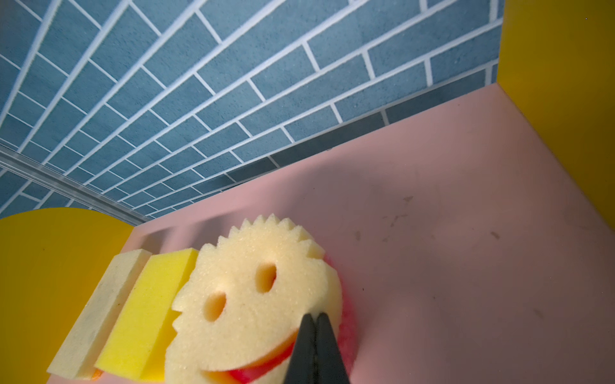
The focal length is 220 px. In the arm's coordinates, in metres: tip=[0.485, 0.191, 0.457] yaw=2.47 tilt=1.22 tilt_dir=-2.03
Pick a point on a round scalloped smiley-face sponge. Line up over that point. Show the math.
Round scalloped smiley-face sponge: pixel (253, 299)
Where the gripper would land: (310, 324)
Gap right in the picture ≈ -0.024 m
Gap up in the picture ≈ 0.011 m
Picture right, in the arm's axes = (cos(yaw), sin(yaw)) = (cos(2.47), sin(2.47)) = (-0.783, 0.622)
Picture up, in the arm's axes = (-sin(yaw), cos(yaw)) = (-0.622, -0.783)
Move = gap right × picture right + gap up × picture up = -0.024 × (-0.783, 0.622) + 0.011 × (-0.622, -0.783) = (0.012, -0.024) m
Goal = tip + move = (0.485, 0.191) + (0.012, -0.024) = (0.497, 0.167) m
Length of the move = √(0.012² + (-0.024)²) = 0.027 m
Lined up before moving (within 0.02 m)? 0.027 ≥ 0.02, so no
